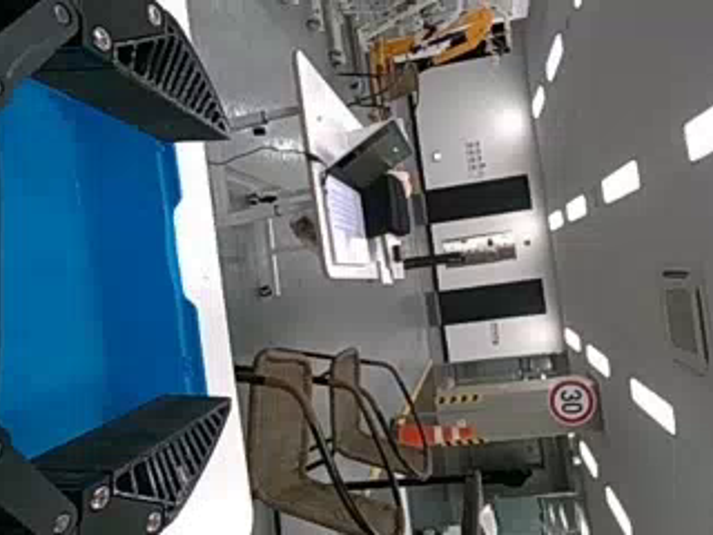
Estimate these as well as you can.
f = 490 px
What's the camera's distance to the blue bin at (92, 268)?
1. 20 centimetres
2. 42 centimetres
2. 42 centimetres

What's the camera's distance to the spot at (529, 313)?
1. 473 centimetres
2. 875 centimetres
2. 875 centimetres

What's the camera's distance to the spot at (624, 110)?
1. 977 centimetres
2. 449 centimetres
2. 449 centimetres

